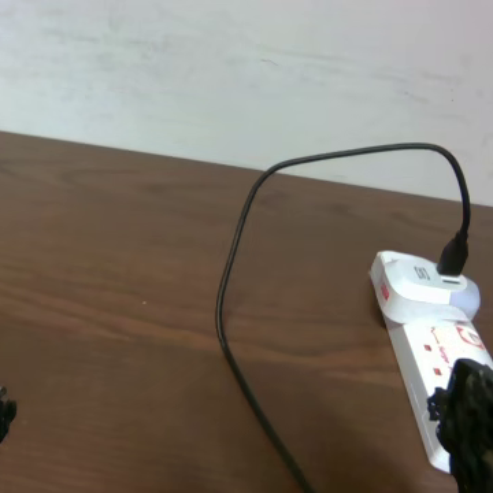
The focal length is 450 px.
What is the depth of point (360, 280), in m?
0.41
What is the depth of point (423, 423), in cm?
28.2
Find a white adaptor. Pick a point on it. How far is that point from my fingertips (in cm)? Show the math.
Where the fingertips would meet: pixel (211, 407), depth: about 9.5 cm
White adaptor: pixel (427, 300), depth: about 33.5 cm
Ahead = object depth - fingertip depth = 33.5 - 9.5 = 24.0 cm
Right of the fingertips: about 16.4 cm
Down from the fingertips: about 0.8 cm
Straight-line distance = sqrt(ahead^2 + right^2 + down^2) = sqrt(24.0^2 + 16.4^2 + 0.8^2) = 29.1 cm
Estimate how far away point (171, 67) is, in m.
0.56
